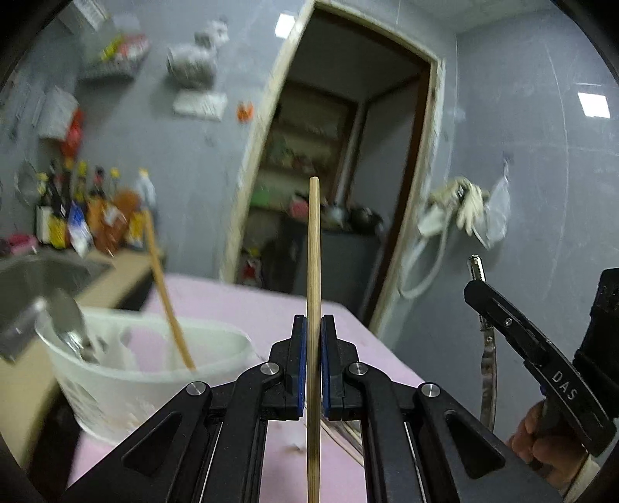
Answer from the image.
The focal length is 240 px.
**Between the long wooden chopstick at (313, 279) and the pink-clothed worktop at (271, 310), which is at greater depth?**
the pink-clothed worktop

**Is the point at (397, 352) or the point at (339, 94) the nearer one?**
the point at (397, 352)

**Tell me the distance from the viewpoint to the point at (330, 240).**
1257 mm

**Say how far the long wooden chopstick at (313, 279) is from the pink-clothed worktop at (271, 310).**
386 mm

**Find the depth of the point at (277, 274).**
1561 mm

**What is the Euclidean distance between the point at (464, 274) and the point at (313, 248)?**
884 mm

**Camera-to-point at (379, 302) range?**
1088 mm

